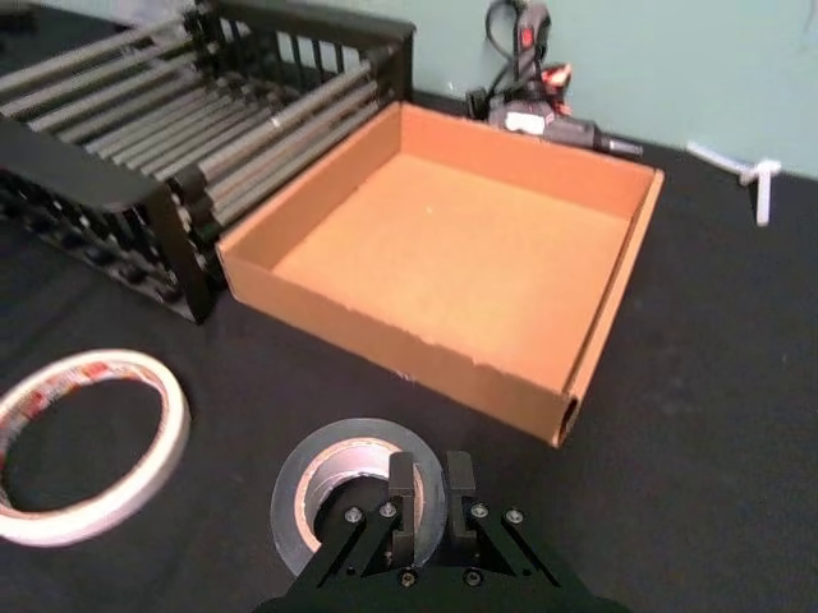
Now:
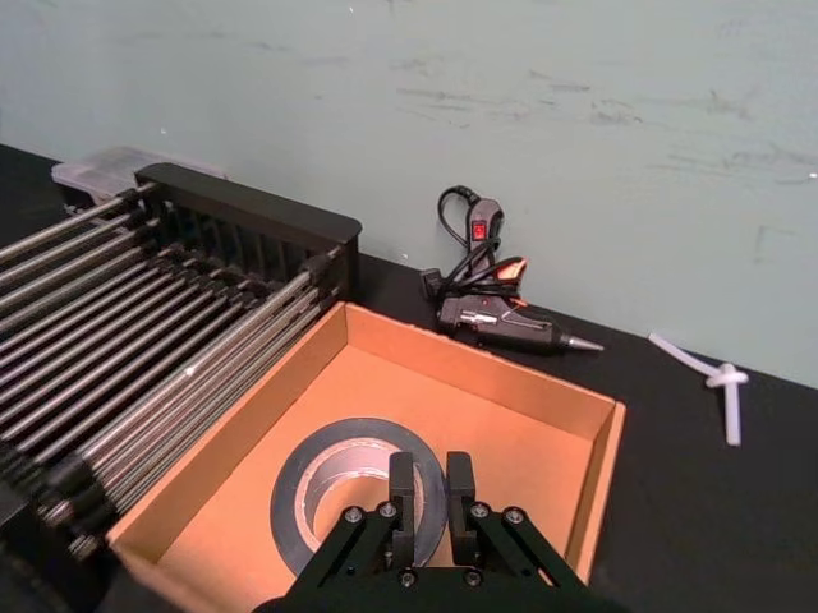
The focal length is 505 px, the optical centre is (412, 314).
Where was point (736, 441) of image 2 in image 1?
[766, 221]
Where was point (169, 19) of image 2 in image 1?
out of view
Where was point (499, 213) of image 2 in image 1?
[546, 21]
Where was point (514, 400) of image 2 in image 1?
[558, 186]
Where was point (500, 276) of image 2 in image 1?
[546, 80]
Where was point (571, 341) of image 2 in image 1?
[612, 144]
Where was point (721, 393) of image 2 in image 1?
[754, 186]
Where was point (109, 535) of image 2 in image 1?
[219, 248]
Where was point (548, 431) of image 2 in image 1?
[589, 213]
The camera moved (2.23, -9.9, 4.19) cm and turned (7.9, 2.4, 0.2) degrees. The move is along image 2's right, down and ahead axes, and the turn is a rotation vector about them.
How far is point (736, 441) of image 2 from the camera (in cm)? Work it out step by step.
Same point in image 1: (766, 221)
Lens distortion: small
Corrected for the turn = (766, 221) rotated by (-7.9, -2.4, -0.2) degrees = (730, 292)
Disparity in y = 292 - 441 = -149 px
Pixels from centre = 292 - 314 = -22 px
Depth = (focal length × move down - pixels from centre × move ahead) / disparity = (505 × (-9.9) - (-22) × 4.19) / (-149) = (-4999.5 - (-92.18)) / (-149) = -4907.32 / (-149) = 32.9 cm
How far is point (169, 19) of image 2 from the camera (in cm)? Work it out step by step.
Same point in image 1: out of view, so can't triangulate
Depth ≈ 44.9 cm
